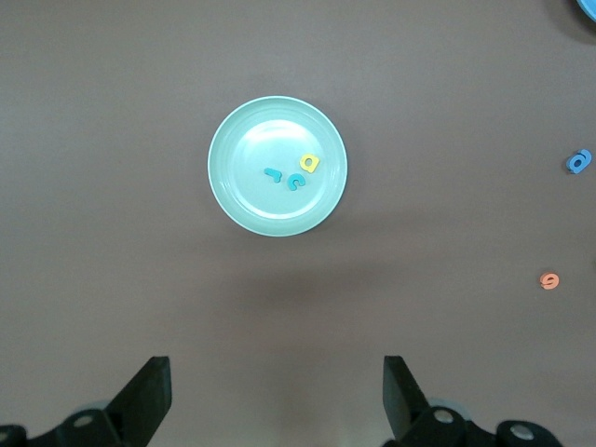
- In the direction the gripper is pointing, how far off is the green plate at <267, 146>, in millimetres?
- The green plate at <267, 146>: 373 mm.
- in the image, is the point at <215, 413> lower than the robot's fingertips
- Yes.
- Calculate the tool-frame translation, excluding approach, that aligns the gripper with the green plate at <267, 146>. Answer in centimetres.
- It's 3.8 cm left and 14.7 cm up.
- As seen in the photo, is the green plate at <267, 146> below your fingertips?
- No.
